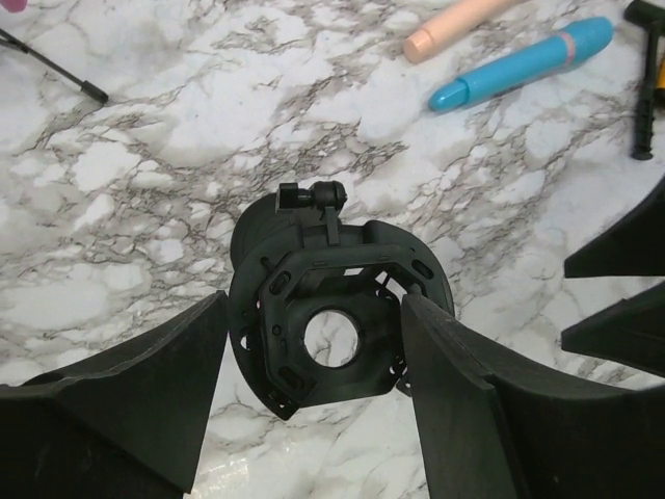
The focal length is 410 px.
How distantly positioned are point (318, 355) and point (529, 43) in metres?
0.436

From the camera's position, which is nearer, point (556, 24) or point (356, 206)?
point (356, 206)

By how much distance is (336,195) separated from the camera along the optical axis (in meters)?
0.204

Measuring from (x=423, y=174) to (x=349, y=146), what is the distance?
0.083m

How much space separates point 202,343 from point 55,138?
1.135 feet

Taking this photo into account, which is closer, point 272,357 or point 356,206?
point 272,357

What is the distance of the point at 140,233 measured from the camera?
1.190 ft

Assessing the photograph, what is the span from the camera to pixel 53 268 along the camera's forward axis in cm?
34.4

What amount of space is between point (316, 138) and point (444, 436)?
35.3cm

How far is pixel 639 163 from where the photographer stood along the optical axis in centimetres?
48.6

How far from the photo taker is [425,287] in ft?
0.624

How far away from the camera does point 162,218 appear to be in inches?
14.50

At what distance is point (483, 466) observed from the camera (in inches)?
2.85

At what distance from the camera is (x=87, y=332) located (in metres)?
0.342

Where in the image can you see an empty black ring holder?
(261,333)

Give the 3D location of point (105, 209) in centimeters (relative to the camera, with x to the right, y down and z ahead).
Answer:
(-20.5, -4.0, 36.0)

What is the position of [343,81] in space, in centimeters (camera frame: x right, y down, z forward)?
(0.8, -18.1, 42.4)
